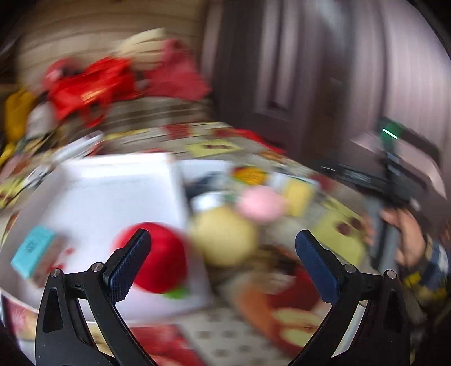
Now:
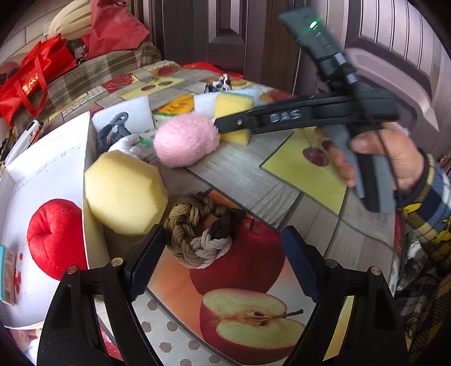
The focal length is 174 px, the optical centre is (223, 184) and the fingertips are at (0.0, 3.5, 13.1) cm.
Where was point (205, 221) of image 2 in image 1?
[275, 263]
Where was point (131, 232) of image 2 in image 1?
[227, 264]
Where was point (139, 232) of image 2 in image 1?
[232, 264]
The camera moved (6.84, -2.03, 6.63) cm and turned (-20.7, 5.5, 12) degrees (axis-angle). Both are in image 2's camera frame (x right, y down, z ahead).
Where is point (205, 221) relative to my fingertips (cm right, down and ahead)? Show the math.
In image 1: (275, 263)
Lens distortion: too large to triangulate
Depth by eye ≈ 13.0 cm
Right of the camera = (x - centre x) × depth / focal length = (205 - 223) × 13.0 / 174 = -1.3 cm
Down from the camera = (y - centre y) × depth / focal length = (221 - 184) × 13.0 / 174 = 2.8 cm
From the fingertips = (right, down, depth) - fingertips = (-1.3, 2.8, 13.0) - (0.0, 3.5, 13.1) = (-1.3, -0.7, -0.1) cm
Between the fingers? yes
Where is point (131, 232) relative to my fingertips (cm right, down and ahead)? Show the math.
In image 1: (227, 264)
Lens distortion: too large to triangulate
Depth by eye ≈ 11.6 cm
Right of the camera ≈ -7.0 cm
Down from the camera ≈ 3.7 cm
From the fingertips = (right, down, depth) - fingertips = (-7.0, 3.7, 11.6) - (0.0, 3.5, 13.1) = (-7.0, 0.2, -1.5) cm
Between the fingers? no
